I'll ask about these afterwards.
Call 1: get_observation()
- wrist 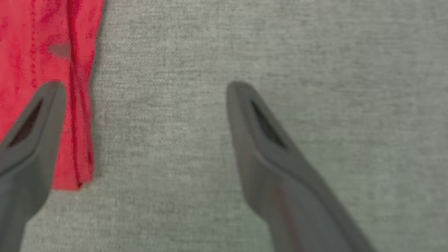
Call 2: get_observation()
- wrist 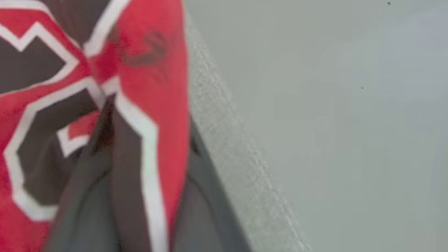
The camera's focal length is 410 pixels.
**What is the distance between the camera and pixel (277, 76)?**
638 mm.

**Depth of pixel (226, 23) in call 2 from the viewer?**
627 mm.

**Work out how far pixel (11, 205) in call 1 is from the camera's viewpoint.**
69 mm.

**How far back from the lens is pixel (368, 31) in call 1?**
158 mm.

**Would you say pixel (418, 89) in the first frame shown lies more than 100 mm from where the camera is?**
Yes.

